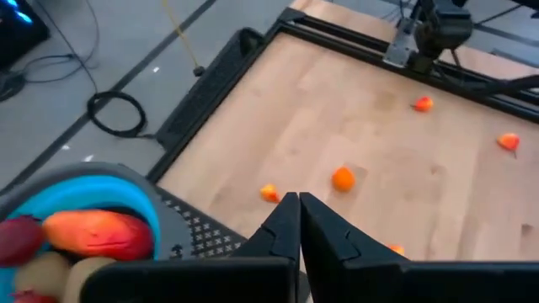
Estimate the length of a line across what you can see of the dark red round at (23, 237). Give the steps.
Real span ~ 4.9 cm
Opposite edges: (23, 215), (23, 263)
Apparent span = 263 - 215 = 48 px
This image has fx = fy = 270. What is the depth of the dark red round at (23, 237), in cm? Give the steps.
Depth = focal length * real span / apparent span = 270 * 4.9 / 48 = 27.6 cm
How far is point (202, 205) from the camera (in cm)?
50.4
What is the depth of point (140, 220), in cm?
31.9
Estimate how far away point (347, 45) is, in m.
0.691
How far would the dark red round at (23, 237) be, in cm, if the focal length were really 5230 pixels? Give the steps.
Depth = focal length * real span / apparent span = 5230 * 4.9 / 48 = 533.9 cm
